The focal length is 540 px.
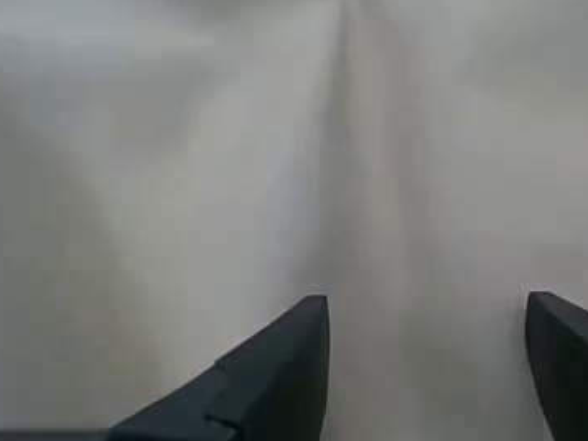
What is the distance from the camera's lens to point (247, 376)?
0.070 metres

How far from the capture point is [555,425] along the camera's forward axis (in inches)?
3.35

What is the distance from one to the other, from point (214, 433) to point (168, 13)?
0.132 meters

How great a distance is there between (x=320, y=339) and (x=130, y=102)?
0.095 meters

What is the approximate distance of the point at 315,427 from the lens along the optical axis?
91mm

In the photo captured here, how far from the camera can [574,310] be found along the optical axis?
87 mm

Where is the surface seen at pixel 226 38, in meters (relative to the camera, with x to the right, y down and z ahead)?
(-0.018, -0.051, 0.156)

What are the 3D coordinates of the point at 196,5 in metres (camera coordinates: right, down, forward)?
(-0.026, -0.060, 0.157)

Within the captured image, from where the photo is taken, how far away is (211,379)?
70mm

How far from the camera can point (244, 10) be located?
156mm

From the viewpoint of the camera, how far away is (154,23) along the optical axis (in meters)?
0.157

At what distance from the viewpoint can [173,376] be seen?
0.130m

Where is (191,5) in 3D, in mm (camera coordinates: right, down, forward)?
(-28, -60, 157)

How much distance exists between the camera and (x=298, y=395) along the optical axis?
3.13 inches
